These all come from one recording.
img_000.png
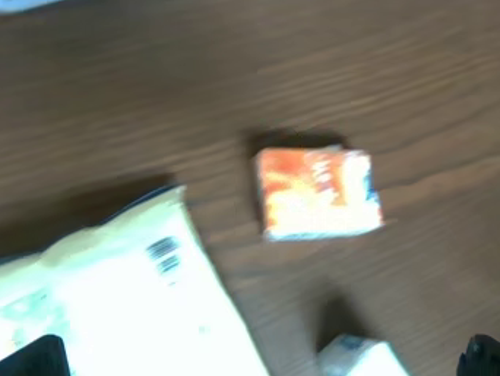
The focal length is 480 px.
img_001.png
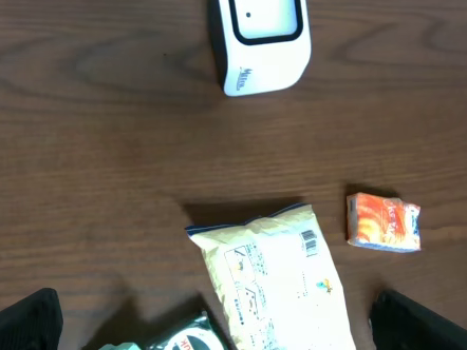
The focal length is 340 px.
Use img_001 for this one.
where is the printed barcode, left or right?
Right.
